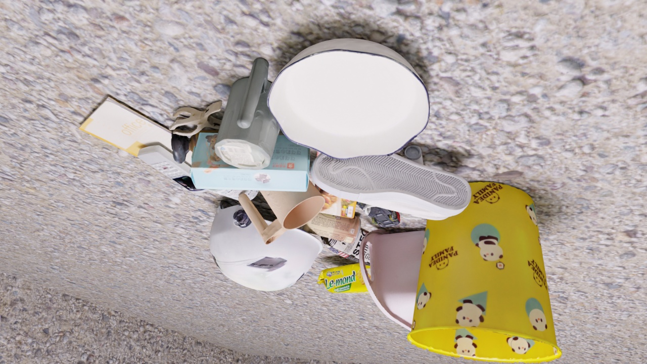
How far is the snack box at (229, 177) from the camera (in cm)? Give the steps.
Edge pixels: (191, 159), (309, 163)
True span: about 18.0 cm
Apparent span = sqrt((309 - 191)^2 + (163 - 159)^2) = 118 px
Focal length: about 460 px
Depth = focal length * true span / apparent span = 460 * 18.0 / 118 = 70.2 cm
